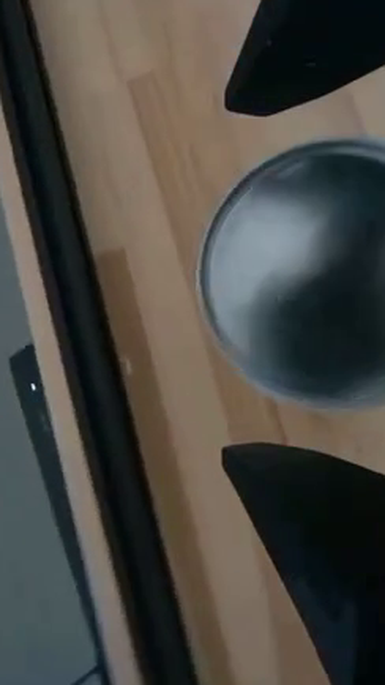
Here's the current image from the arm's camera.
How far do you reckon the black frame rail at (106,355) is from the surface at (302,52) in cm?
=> 17.3
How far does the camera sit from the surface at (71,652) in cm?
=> 83.8
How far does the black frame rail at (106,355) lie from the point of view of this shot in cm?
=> 23.8
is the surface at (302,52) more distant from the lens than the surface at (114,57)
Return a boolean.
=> False
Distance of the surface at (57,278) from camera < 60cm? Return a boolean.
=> True
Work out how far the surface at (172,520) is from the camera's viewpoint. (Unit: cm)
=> 23.8
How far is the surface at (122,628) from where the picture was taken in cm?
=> 22.8
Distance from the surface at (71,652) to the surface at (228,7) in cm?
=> 92.1
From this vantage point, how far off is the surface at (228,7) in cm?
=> 22.9
